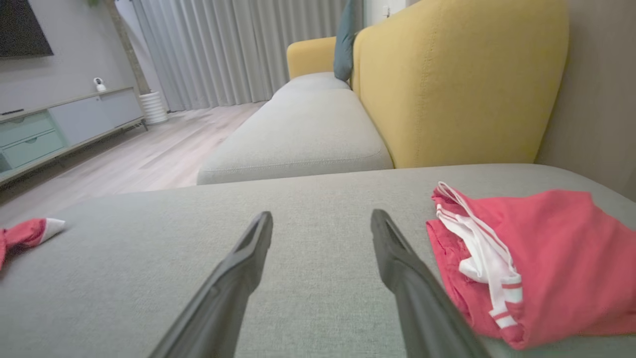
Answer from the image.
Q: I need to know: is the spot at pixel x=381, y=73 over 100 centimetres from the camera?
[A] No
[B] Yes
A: A
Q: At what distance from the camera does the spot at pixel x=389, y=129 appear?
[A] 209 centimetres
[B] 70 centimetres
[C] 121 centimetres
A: B
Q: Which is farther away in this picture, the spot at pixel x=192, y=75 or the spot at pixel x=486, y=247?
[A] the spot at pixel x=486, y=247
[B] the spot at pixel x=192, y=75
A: B
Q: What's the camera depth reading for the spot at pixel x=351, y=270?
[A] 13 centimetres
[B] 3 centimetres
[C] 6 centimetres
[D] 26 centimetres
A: D
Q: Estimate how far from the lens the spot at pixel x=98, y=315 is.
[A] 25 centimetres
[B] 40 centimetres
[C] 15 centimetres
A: A
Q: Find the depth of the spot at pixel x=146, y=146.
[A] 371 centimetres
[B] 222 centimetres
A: B
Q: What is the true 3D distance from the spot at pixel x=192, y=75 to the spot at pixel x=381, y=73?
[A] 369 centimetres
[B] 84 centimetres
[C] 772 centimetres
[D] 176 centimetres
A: A
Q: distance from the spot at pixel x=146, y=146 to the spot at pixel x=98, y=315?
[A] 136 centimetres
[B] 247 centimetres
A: B
